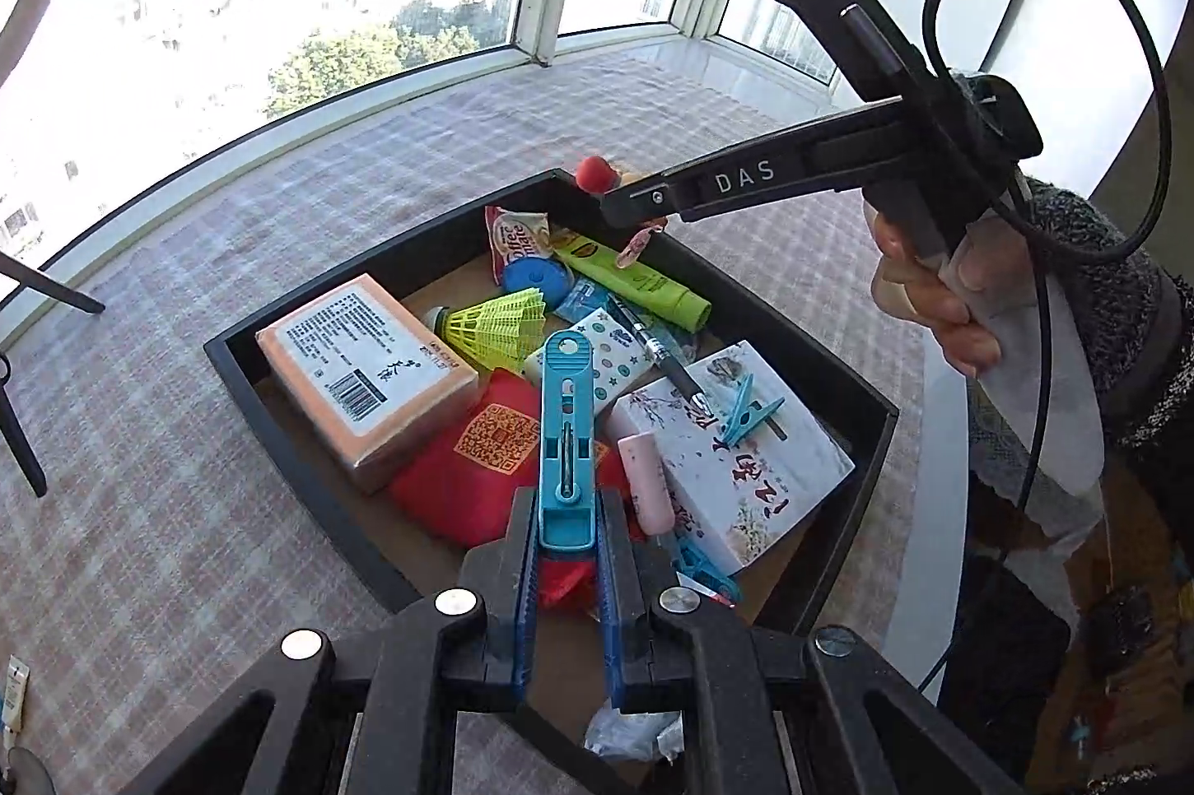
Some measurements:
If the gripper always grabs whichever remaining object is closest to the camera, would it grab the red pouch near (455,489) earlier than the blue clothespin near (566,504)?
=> No.
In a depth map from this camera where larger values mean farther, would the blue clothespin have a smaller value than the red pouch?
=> Yes.
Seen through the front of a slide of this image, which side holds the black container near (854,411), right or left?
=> Right.
